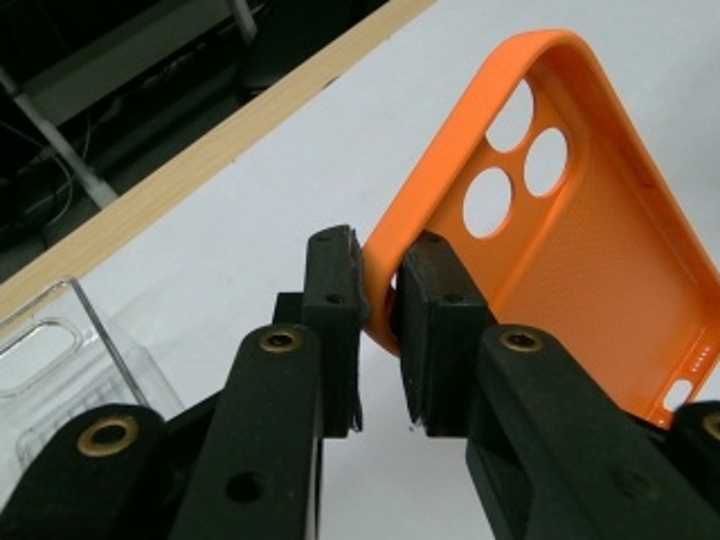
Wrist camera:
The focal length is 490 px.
Find the distance between pixel (718, 70) and the camera. Tell me briefly. It's about 0.349 m away.
Pixel (417, 91) — depth? Tell me briefly. Roughly 0.418 m.
How far does pixel (19, 442) lie from the point of view of this shot? Tell me briefly. It's about 0.289 m away.
Along the optical axis, what's the offset from pixel (257, 68) to pixel (37, 253)? Tell me briefly. I'd say 0.494 m.
Estimate the camera's range to pixel (59, 138). Tell me briefly. 1.404 m.
Depth to pixel (199, 68), please. Tell me briefly. Pixel (199, 68) sits about 1.966 m away.
If you measured straight from pixel (257, 68) to pixel (417, 91) with a ruler, what would you get? Tell me briefly. It's about 0.651 m.
